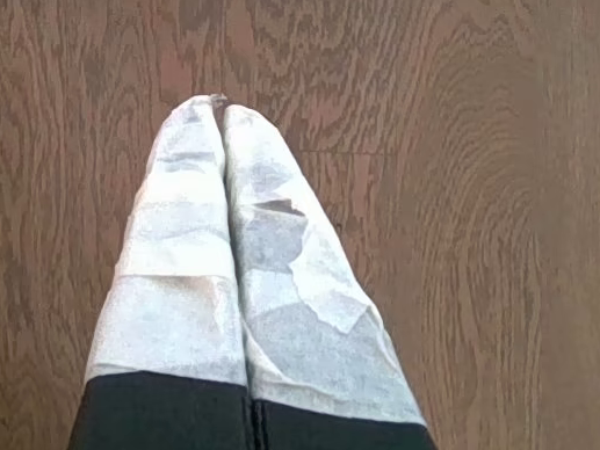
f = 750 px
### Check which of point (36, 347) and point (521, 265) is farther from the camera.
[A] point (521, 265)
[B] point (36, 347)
[A] point (521, 265)

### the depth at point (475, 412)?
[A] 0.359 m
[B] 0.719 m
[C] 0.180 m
[B] 0.719 m

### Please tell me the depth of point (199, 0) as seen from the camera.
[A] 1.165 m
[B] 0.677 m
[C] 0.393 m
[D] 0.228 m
[B] 0.677 m

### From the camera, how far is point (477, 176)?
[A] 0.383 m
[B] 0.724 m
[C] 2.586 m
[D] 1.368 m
[B] 0.724 m

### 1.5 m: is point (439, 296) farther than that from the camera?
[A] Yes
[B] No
[B] No

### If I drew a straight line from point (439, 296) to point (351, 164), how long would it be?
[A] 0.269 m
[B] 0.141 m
[B] 0.141 m

